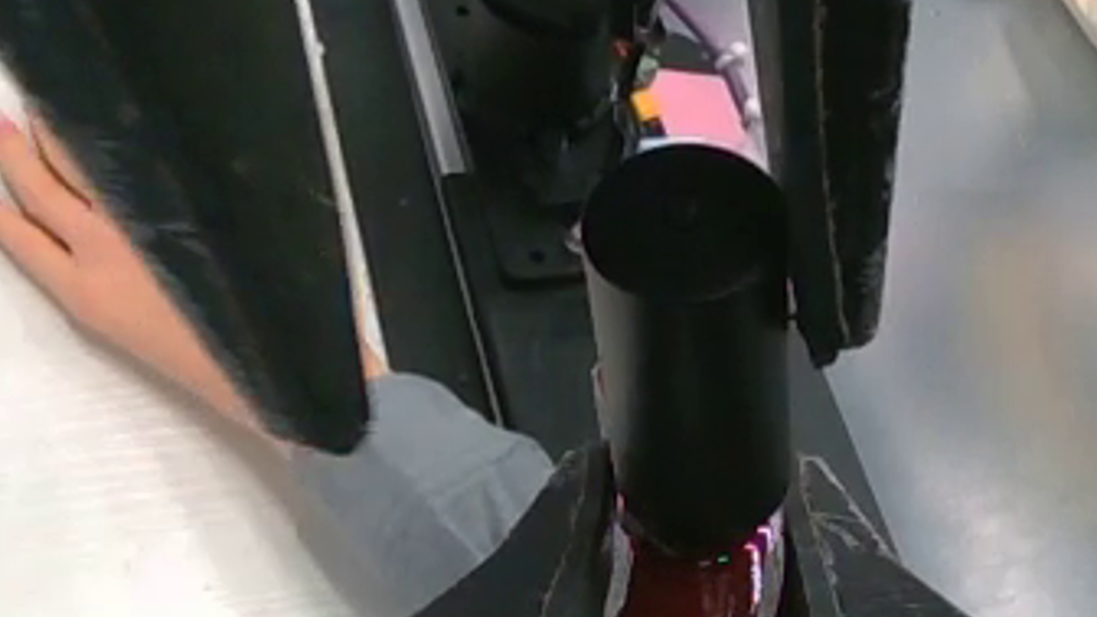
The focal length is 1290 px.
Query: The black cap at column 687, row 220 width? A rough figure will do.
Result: 14 mm
